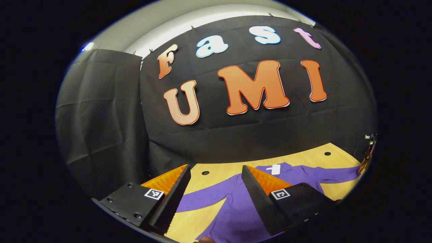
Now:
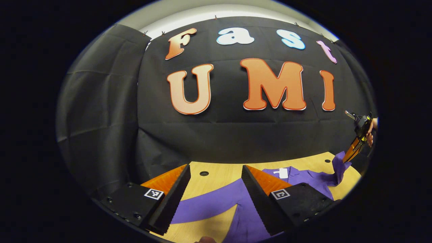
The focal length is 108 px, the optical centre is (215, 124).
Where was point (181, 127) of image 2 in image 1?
[183, 136]
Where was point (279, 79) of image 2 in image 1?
[256, 81]
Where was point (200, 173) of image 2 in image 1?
[202, 173]
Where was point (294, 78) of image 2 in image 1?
[271, 76]
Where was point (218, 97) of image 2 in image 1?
[207, 106]
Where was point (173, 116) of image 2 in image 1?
[175, 127]
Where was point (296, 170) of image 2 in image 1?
[289, 166]
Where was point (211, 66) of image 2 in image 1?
[194, 82]
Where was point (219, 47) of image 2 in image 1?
[199, 60]
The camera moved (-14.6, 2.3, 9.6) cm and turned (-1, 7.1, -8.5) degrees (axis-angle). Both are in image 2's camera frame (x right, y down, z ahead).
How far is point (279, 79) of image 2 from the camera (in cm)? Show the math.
Match in image 1: (256, 81)
Lens distortion: too large to triangulate
Depth ≈ 46.8 cm
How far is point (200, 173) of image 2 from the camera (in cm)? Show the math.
Match in image 1: (202, 173)
Lens distortion: too large to triangulate
Depth ≈ 59.6 cm
